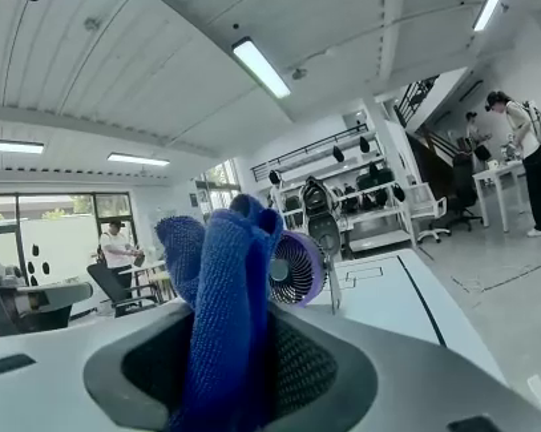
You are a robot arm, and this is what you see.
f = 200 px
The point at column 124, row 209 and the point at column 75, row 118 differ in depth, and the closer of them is the point at column 75, row 118.
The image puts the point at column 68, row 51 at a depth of 89cm.
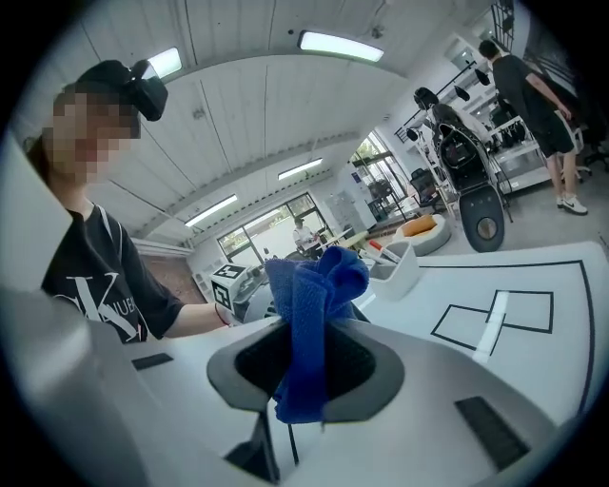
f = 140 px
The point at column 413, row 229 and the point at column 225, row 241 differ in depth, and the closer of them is the point at column 413, row 229.
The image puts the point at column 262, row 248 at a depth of 452cm.
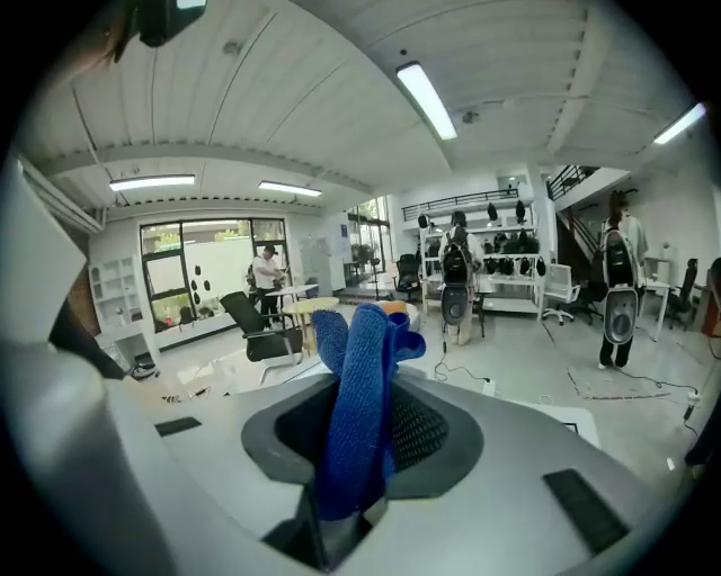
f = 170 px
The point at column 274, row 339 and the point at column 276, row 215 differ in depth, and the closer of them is the point at column 274, row 339.
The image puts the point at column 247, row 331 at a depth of 125cm.
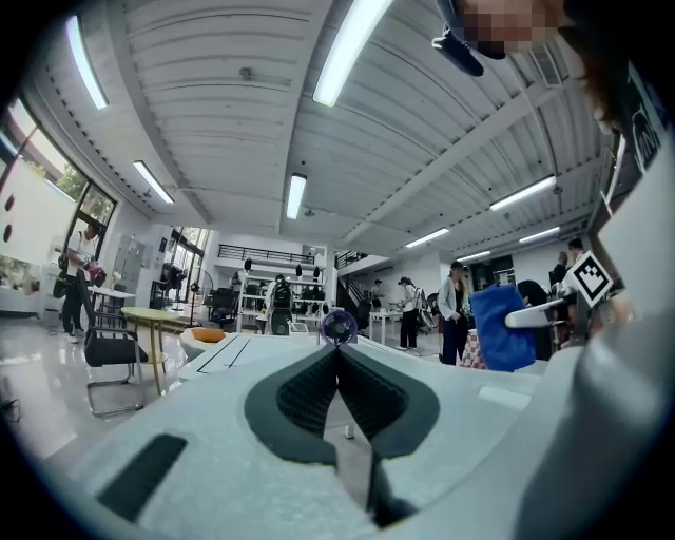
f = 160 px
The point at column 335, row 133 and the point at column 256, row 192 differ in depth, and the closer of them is the point at column 335, row 133.
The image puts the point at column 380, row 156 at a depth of 191cm.
